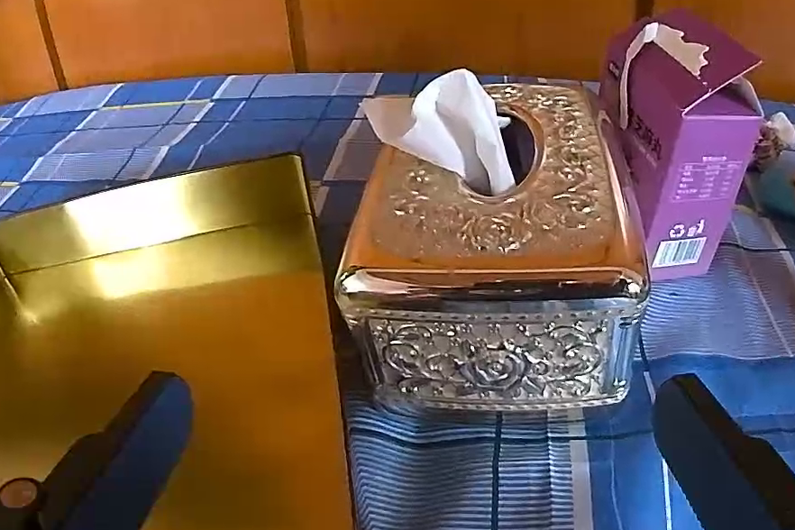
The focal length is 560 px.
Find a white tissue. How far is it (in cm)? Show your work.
Pixel: (454, 124)
Endpoints: (429, 162), (474, 75)
Size in pixels = √((474 − 429)² + (162 − 75)²) = 98 px
Physical size ≈ 4.0 cm
Depth = focal length × physical size ÷ size in pixels = 560 × 4.0 ÷ 98 = 22.9 cm
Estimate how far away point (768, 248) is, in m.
0.342
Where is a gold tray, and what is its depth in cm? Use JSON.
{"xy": [139, 305], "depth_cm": 32.1}
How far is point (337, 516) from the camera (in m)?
0.213
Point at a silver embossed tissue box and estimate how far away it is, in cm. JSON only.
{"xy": [490, 269], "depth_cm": 19.2}
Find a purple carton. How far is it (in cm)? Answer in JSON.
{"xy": [689, 160], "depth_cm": 26.5}
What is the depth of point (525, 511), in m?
0.204
